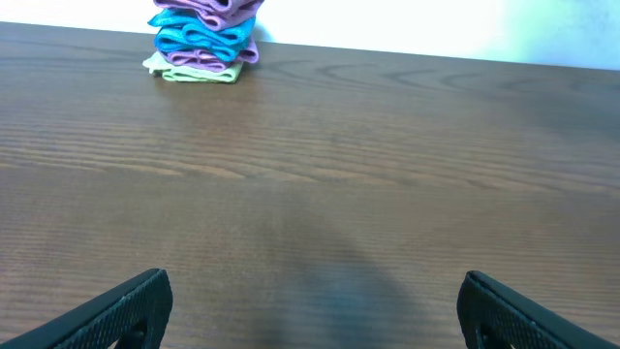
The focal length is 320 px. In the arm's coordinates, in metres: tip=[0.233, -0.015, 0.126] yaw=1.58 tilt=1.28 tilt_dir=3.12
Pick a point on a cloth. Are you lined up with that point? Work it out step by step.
Cloth: pixel (186, 74)
Spot straight below the gripper: below the picture
Error right in the picture ≈ -0.165 m
Error up in the picture ≈ 0.369 m
Picture right, in the arm's axes = (cos(yaw), sin(yaw)) = (cos(1.58), sin(1.58)) = (-0.009, 1.000)
Picture up, in the arm's axes = (-sin(yaw), cos(yaw)) = (-1.000, -0.009)
Move = error right · picture right + error up · picture up = -0.165 · (-0.009, 1.000) + 0.369 · (-1.000, -0.009) = (-0.368, -0.168) m
New position = tip + move = (0.233, -0.015) + (-0.368, -0.168) = (-0.135, -0.183) m
Length of the move = √((-0.368)² + (-0.168)²) = 0.405 m
Lined up (within 0.02 m)? 0.405 ≥ 0.02, so no
